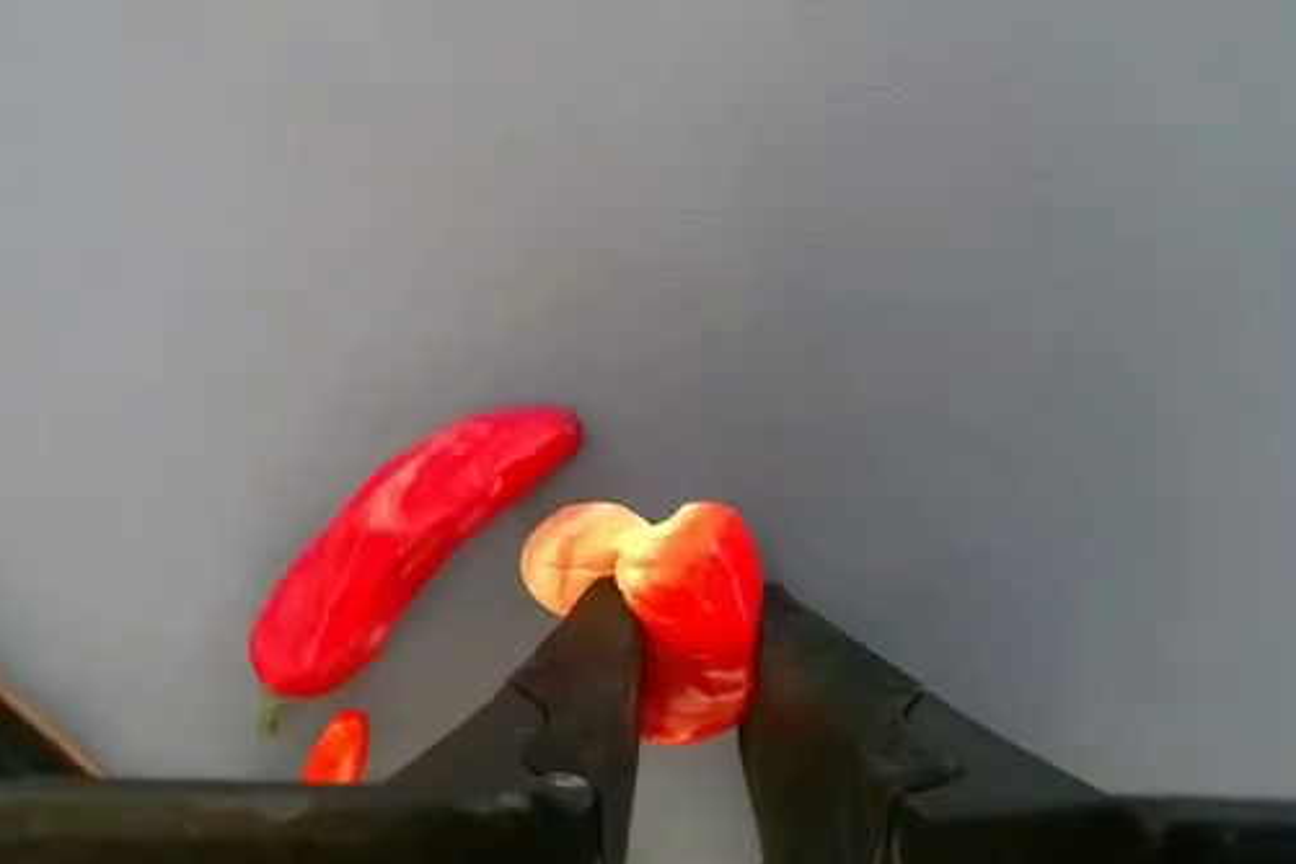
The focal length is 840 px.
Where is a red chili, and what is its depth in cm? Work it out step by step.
Location: (459, 477)
Edge pixels: (261, 681), (529, 407)
Size in the image = √((529 − 261)² + (681 − 407)²) = 383 px
Real size ≈ 5.5 cm
Depth = focal length × real size ÷ size in the image = 840 × 5.5 ÷ 383 = 12.1 cm
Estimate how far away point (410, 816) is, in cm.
3.4
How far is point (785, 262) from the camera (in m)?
0.099
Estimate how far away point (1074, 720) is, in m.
0.108
